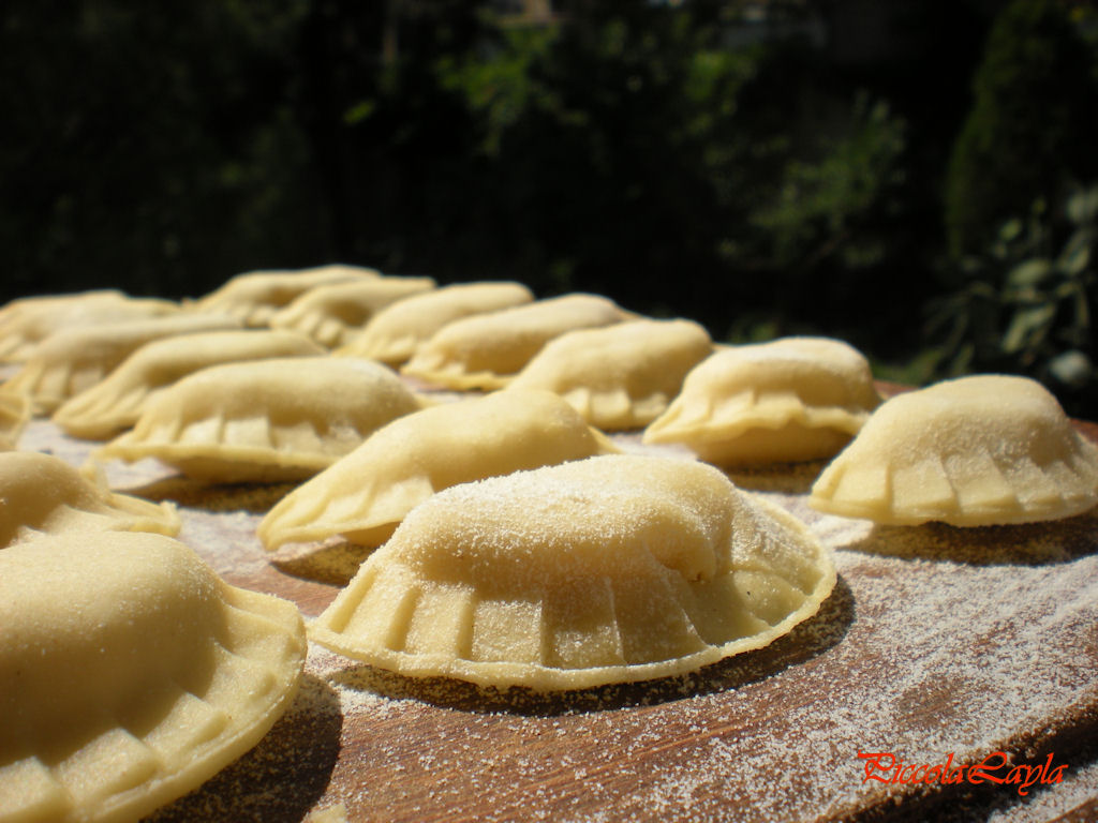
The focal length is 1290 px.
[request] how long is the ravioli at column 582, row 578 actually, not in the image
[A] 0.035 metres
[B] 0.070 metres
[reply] B
